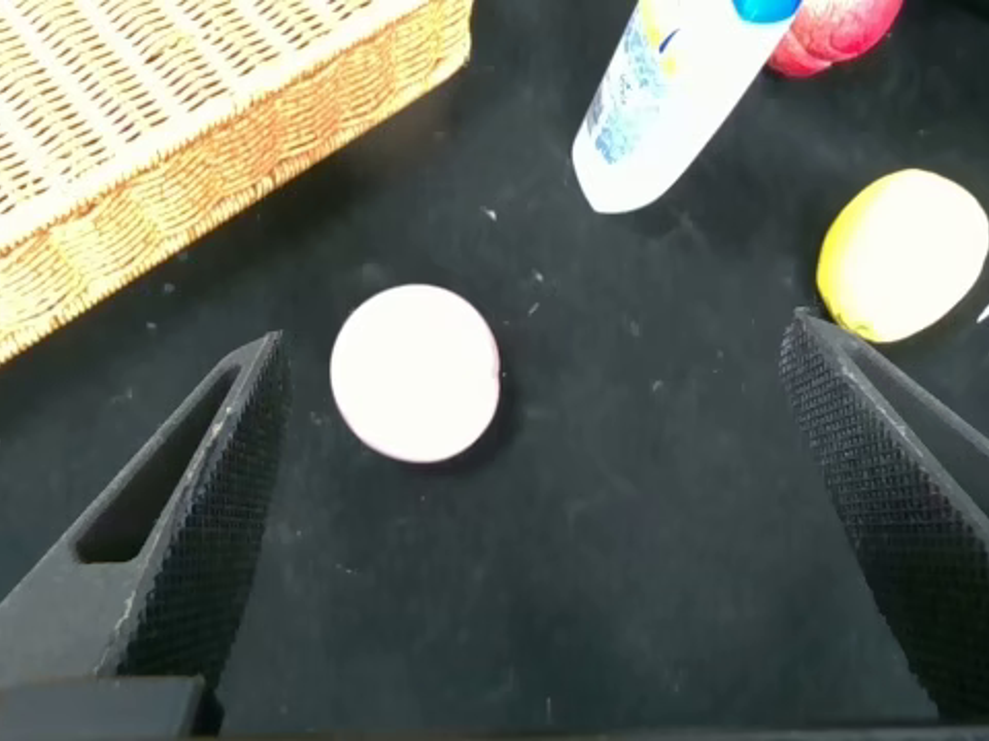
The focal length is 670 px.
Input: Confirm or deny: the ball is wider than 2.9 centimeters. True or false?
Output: True.
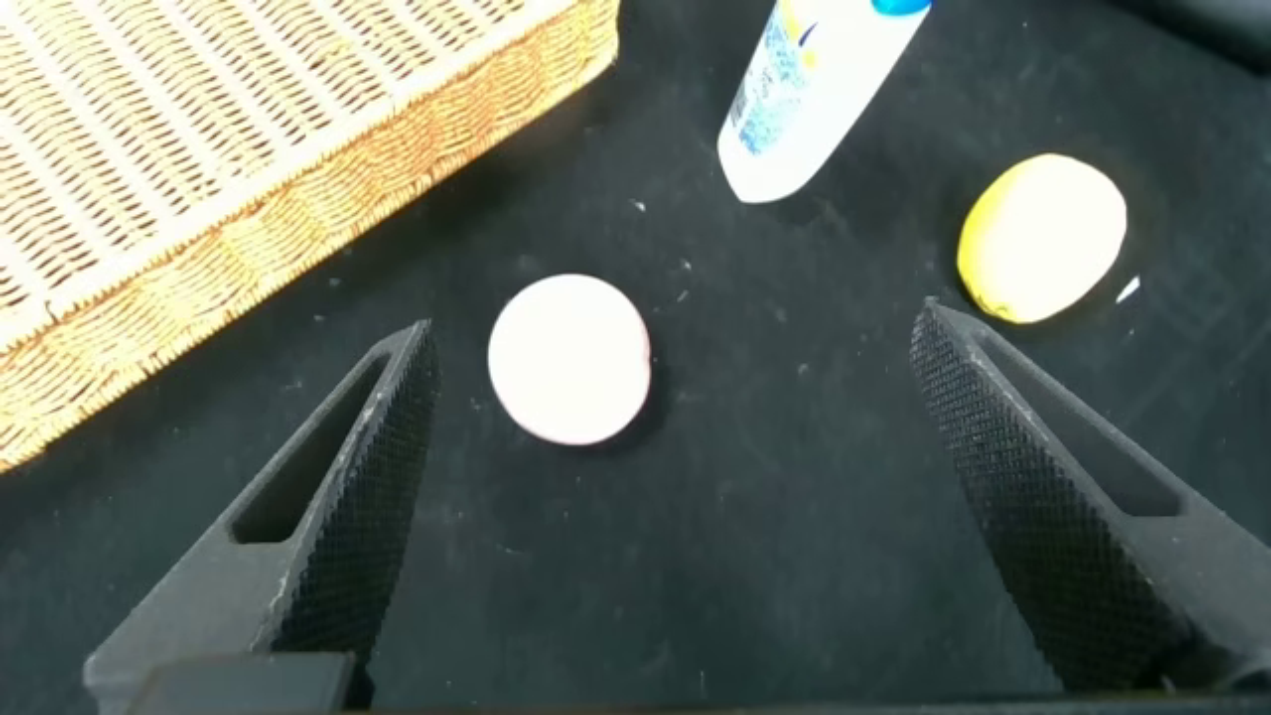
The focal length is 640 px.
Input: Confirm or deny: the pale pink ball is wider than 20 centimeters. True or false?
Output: False.
